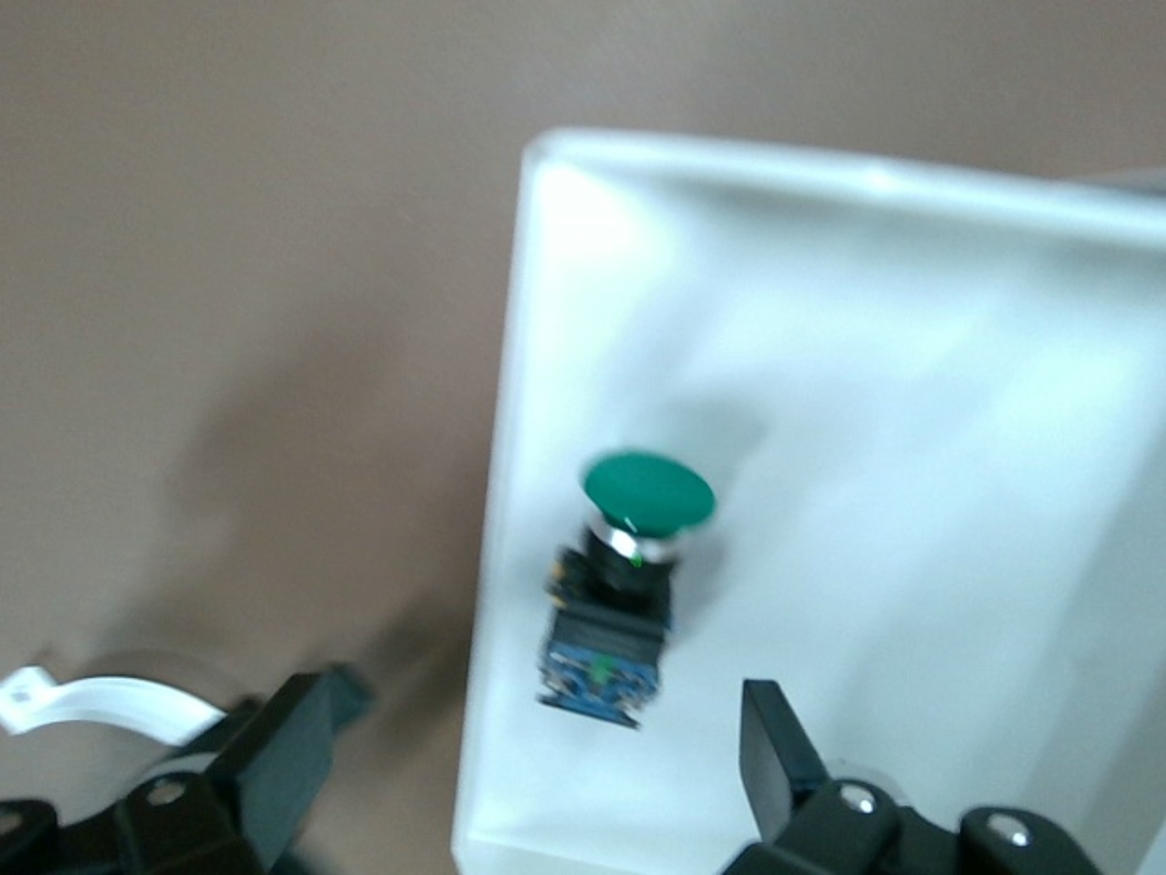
Operator: Would you mind estimating how wide the green-capped button at pixel <653, 496> is? (in mm)
Robot: 38 mm
